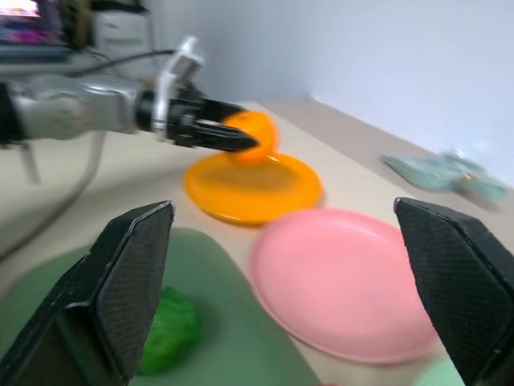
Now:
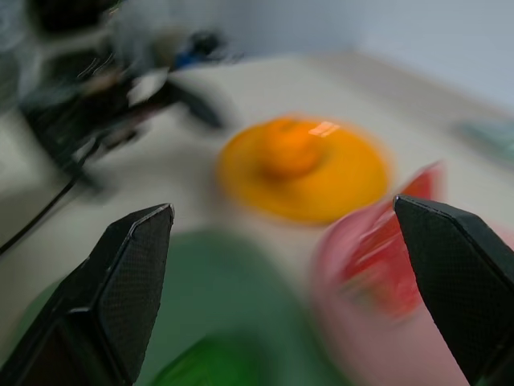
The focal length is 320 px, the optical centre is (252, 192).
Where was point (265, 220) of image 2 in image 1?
[221, 220]
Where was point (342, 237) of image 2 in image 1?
[279, 231]
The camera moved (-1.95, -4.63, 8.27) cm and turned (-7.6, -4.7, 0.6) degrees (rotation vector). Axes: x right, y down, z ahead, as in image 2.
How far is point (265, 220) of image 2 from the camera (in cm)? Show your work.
Match in image 1: (221, 220)
Lens distortion: small
With the camera's turn undone = (221, 220) rotated by (7.6, 4.7, -0.6) degrees = (248, 178)
Disparity in y = 178 - 220 = -42 px
Pixels from centre = 178 - 192 = -14 px
Depth = (focal length × move down - pixels from centre × move ahead) / disparity = (320 × (-4.63) - (-14) × 8.27) / (-42) = (-1481.6 - (-115.78)) / (-42) = -1365.82 / (-42) = 32.5 cm
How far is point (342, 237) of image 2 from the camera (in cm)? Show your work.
Match in image 1: (279, 231)
Lens distortion: small
With the camera's turn undone = (279, 231) rotated by (7.6, 4.7, -0.6) degrees = (306, 188)
Disparity in y = 188 - 237 = -49 px
Pixels from centre = 188 - 192 = -4 px
Depth = (focal length × move down - pixels from centre × move ahead) / disparity = (320 × (-4.63) - (-4) × 8.27) / (-49) = (-1481.6 - (-33.08)) / (-49) = -1448.52 / (-49) = 29.6 cm
